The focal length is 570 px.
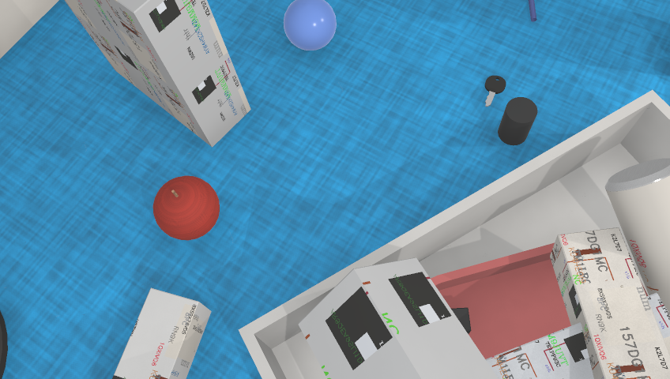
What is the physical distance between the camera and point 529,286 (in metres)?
0.49

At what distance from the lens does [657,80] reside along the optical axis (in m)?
0.58

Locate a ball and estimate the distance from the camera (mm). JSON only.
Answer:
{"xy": [310, 24], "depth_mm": 581}

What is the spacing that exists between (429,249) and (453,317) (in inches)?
4.08

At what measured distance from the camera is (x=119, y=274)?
537mm

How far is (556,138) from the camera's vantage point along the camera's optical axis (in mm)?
558

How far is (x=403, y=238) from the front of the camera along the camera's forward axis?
45.0cm

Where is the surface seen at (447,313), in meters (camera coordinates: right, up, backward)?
(0.080, -0.088, -0.401)

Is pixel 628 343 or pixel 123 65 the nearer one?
pixel 628 343

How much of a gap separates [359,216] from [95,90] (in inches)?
13.08

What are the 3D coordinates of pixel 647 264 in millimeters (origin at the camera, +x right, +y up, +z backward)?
(231, -55, -418)

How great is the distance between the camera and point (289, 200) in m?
0.55

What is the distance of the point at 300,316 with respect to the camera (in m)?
0.46

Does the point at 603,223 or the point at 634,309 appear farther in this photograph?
the point at 603,223

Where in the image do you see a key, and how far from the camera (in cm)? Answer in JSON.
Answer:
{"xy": [494, 88], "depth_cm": 58.5}

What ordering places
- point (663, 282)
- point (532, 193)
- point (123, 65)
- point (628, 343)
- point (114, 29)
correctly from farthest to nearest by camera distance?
1. point (123, 65)
2. point (532, 193)
3. point (114, 29)
4. point (663, 282)
5. point (628, 343)

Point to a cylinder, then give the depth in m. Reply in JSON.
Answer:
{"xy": [517, 121], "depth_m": 0.522}

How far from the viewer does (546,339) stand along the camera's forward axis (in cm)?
40.9

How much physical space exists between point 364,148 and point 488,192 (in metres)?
0.15

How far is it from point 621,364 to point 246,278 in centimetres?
31.3
